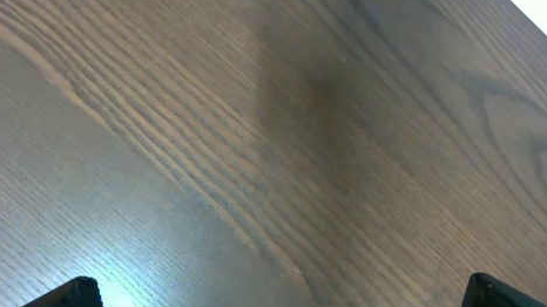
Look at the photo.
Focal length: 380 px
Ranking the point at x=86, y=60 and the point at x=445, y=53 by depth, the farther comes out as the point at x=445, y=53.
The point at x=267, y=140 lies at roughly thirty-four centimetres from the camera.
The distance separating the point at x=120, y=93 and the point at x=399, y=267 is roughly twenty-nine centimetres.
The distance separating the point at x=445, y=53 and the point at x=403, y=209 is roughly sixteen centimetres.
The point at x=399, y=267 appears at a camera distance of thirty-four centimetres.
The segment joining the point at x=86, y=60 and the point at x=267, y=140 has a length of seventeen centimetres.
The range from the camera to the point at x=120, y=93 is thirty-two centimetres.
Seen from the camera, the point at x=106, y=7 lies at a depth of thirty-two centimetres.
